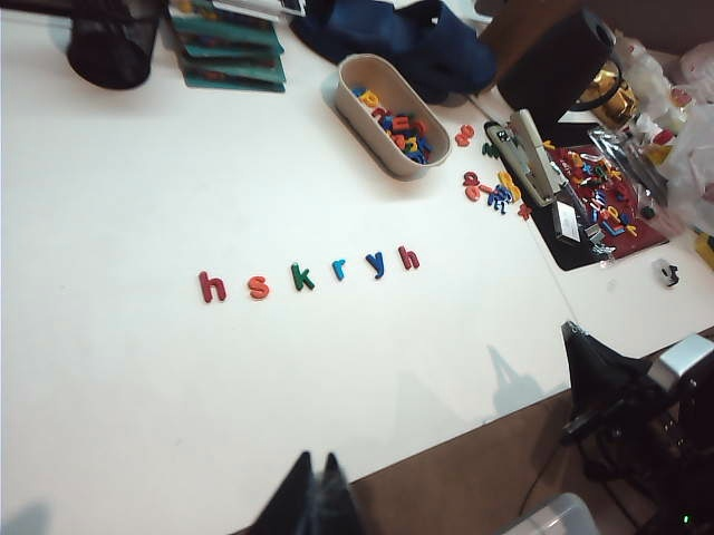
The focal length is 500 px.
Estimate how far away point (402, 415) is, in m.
0.54
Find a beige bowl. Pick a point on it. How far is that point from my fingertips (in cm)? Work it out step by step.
Where the fingertips would meet: at (317, 471), depth ≈ 9.5 cm
Beige bowl: at (368, 71), depth ≈ 72.5 cm
Forward = object depth - fingertip depth = 72.5 - 9.5 = 63.0 cm
Right of the fingertips ≈ 1.2 cm
Down from the fingertips ≈ -32.0 cm
Distance = √(forward² + right² + down²) = √(63.0² + 1.2² + (-32.0)²) = 70.7 cm
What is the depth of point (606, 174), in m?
0.97
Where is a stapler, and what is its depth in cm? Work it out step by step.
Location: (519, 144)
Opposite edges: (508, 125), (545, 205)
Span in the image = √((545 - 508)² + (205 - 125)²) = 88 px
Actual span ≈ 14.7 cm
Distance from the camera = focal length × actual span / span in the image = 500 × 14.7 / 88 = 83.5 cm
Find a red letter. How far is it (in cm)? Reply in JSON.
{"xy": [257, 283], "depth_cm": 52.1}
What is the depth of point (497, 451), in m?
1.42
